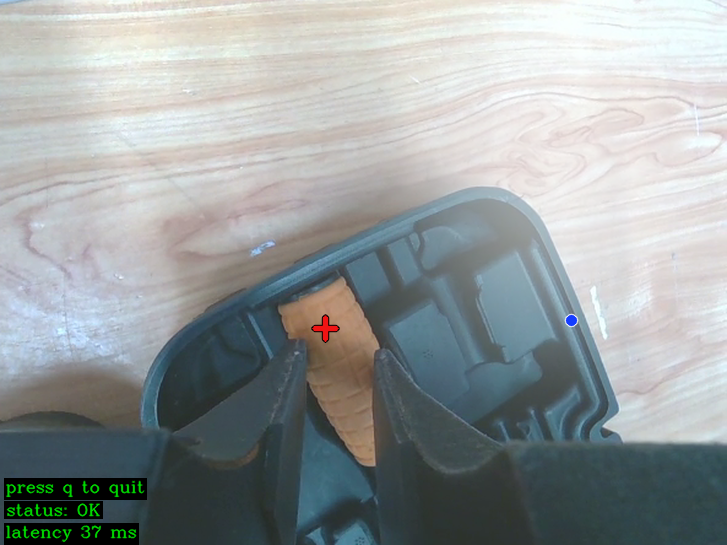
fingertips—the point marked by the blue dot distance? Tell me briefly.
Something like 9.2 centimetres.

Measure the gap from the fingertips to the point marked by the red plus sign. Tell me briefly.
1.0 centimetres.

